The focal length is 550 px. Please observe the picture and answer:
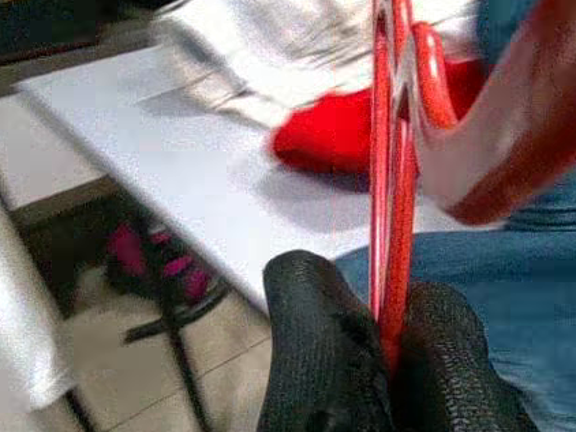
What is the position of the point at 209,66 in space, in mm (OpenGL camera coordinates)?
(-67, 128, -490)

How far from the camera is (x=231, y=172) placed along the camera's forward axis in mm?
391

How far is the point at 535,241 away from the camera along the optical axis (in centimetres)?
23.8

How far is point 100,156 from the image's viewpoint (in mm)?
443

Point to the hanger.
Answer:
[391,138]

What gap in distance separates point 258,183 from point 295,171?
2.6 centimetres

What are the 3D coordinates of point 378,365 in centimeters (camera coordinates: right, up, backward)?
(1.1, -1.8, -6.5)

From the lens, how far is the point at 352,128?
13.00 inches

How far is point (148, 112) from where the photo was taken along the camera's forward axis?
49.7cm

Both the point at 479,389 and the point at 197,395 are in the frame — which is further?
the point at 197,395

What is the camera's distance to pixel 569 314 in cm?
22.4

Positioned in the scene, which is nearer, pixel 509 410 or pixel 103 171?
pixel 509 410

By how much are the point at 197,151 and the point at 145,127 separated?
7.4cm

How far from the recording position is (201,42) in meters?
0.476

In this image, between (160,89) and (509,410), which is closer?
(509,410)

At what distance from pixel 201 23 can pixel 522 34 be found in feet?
1.450

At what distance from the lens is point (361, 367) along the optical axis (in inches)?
2.48

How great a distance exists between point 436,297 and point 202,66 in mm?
447
